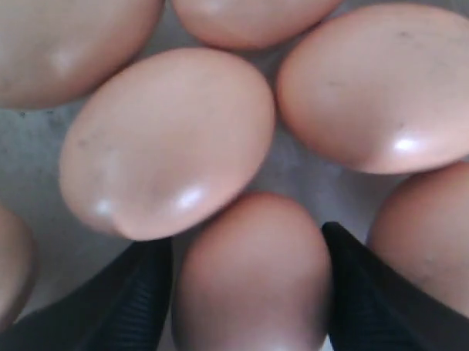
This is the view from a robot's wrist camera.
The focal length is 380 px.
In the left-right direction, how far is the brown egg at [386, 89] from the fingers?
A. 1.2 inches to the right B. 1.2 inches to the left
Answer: A
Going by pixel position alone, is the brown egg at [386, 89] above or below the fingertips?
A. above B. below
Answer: A
